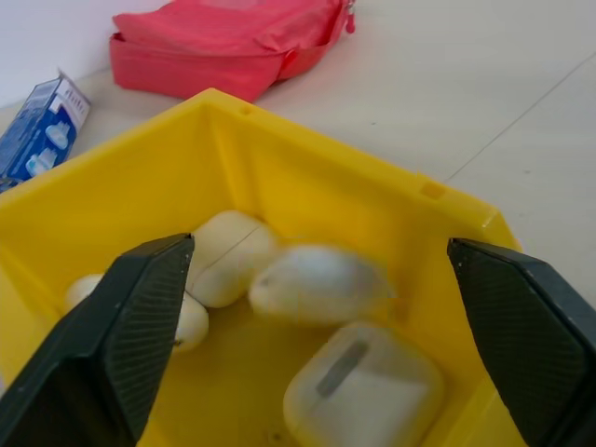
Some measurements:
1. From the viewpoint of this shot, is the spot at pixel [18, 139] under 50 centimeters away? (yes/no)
Yes
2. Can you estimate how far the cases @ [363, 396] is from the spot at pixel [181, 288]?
Approx. 7.6 centimeters
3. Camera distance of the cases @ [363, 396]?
Approx. 12.6 centimeters
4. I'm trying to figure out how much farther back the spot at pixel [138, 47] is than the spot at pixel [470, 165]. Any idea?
Approx. 14.0 centimeters
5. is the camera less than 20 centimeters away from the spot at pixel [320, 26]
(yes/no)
No
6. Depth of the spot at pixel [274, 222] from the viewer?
Approx. 20.4 centimeters
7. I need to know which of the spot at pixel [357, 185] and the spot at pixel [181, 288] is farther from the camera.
The spot at pixel [357, 185]
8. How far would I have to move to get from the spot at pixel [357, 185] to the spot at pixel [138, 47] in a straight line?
Approx. 36.9 centimeters
